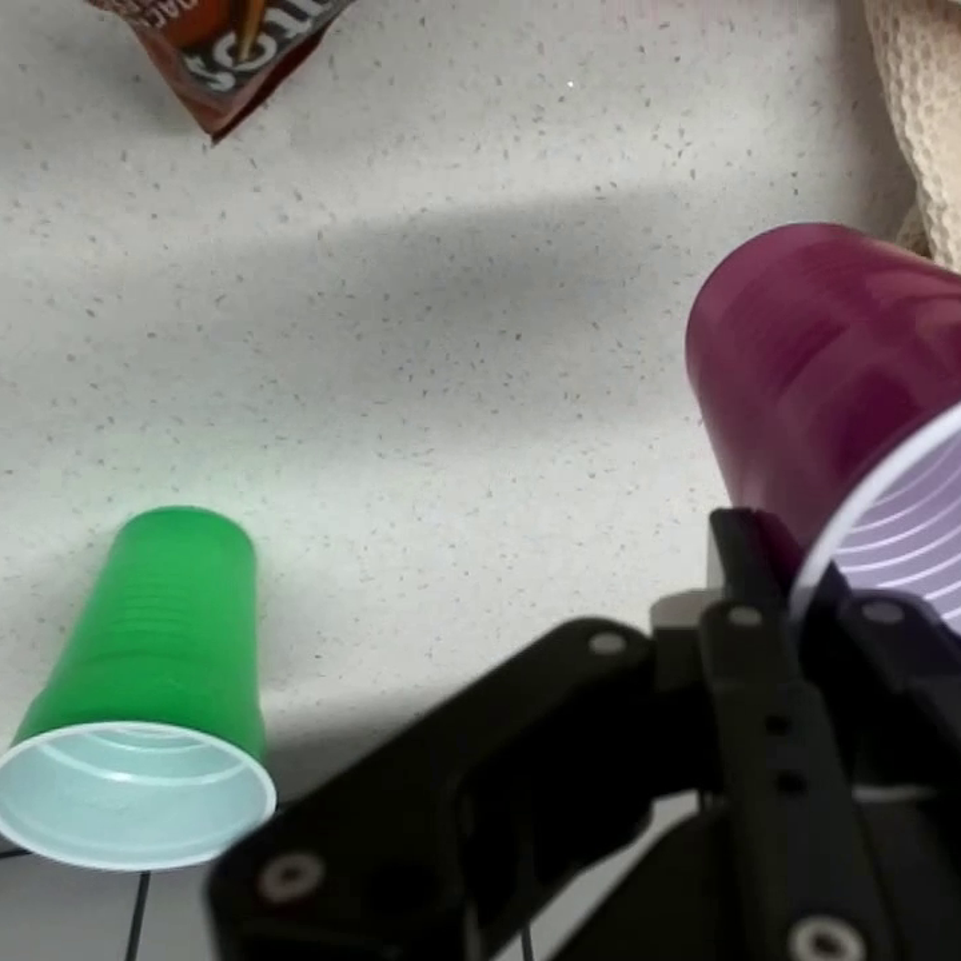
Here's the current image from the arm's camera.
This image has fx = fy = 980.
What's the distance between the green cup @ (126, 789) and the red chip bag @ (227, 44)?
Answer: Roughly 25.8 cm in a straight line.
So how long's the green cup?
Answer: 12.5 cm.
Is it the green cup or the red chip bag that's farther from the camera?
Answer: The green cup lies farther out.
